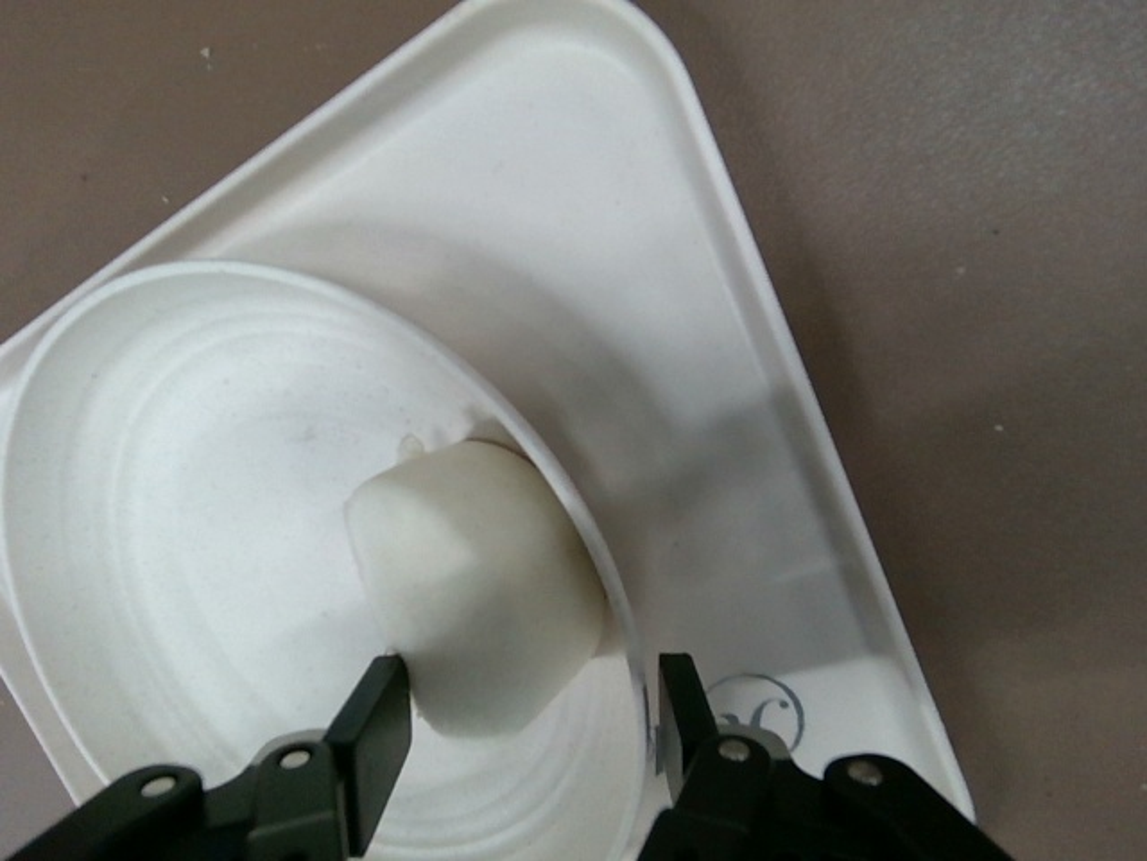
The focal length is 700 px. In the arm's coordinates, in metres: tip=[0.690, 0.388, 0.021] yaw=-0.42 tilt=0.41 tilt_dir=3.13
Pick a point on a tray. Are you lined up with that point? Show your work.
Tray: at (520, 187)
Going straight down, the gripper lands at: (532, 686)
Offset right in the image ≈ -0.009 m
Offset up in the image ≈ 0.113 m
Image right, in the arm's axes = (cos(yaw), sin(yaw)) = (cos(-0.42), sin(-0.42)) = (0.913, -0.408)
Image up, in the arm's axes = (-sin(yaw), cos(yaw)) = (0.408, 0.913)
Move = offset right × image right + offset up × image up = -0.009 × (0.913, -0.408) + 0.113 × (0.408, 0.913) = (0.038, 0.107) m
New position = tip + move = (0.690, 0.388) + (0.038, 0.107) = (0.728, 0.495) m
Distance to move = √(0.038² + 0.107²) = 0.114 m
Lined up (within 0.02 m)? 0.114 ≥ 0.02, so no
